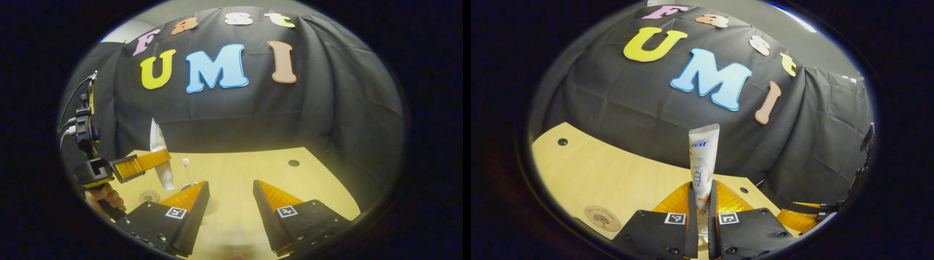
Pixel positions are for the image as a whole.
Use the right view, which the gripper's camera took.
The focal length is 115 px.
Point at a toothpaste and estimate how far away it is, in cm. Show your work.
Location: (702, 158)
Opposite edges: (690, 164), (714, 167)
Size in pixels = √((714 - 690)² + (167 - 164)²) = 24 px
Actual size ≈ 2.4 cm
Distance = focal length × actual size / size in pixels = 115 × 2.4 / 24 = 11.5 cm
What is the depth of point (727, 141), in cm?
71.9
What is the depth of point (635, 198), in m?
0.261
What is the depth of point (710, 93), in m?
0.614
